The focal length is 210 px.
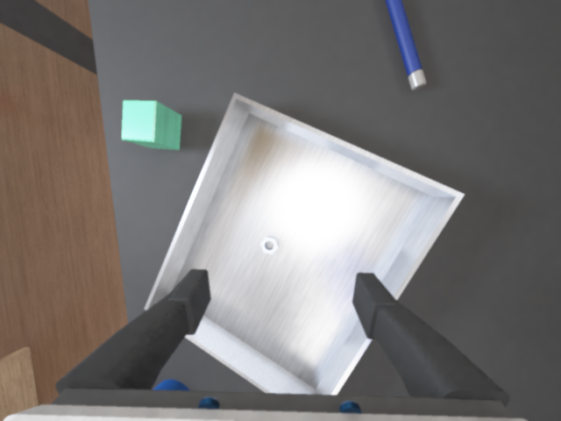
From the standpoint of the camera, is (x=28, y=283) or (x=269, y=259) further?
(x=28, y=283)

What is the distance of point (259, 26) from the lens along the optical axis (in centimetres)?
21.2

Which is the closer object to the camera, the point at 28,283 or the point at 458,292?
the point at 458,292

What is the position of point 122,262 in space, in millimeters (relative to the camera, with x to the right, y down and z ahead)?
(-205, 68, 267)

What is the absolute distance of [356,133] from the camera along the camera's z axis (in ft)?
0.652

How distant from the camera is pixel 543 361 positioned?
0.589 ft

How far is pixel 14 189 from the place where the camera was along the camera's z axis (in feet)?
5.220

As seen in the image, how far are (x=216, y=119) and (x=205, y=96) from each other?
2.9 cm

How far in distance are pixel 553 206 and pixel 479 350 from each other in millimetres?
140

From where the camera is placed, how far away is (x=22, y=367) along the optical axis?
1.615 metres

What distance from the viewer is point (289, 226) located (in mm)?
215

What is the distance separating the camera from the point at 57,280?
1.558m

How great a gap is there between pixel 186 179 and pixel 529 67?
332 mm

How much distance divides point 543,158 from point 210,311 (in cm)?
34.8

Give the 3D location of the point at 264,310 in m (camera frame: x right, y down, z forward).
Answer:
(-0.018, 0.111, 0.227)

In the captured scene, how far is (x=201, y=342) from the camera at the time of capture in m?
0.210
